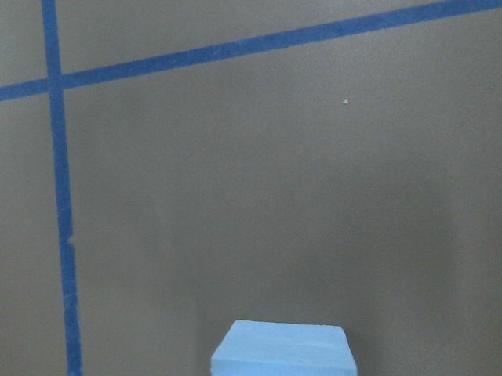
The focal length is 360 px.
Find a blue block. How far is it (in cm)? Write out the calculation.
Pixel: (255, 348)
Edges: (217, 348), (349, 348)
Apparent size = 349 − 217 = 132 px
True size ≈ 5.9 cm
Distance = focal length × true size ÷ apparent size = 360 × 5.9 ÷ 132 = 16.1 cm
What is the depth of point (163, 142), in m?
0.224
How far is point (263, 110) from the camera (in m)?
0.216
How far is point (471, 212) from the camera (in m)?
0.196
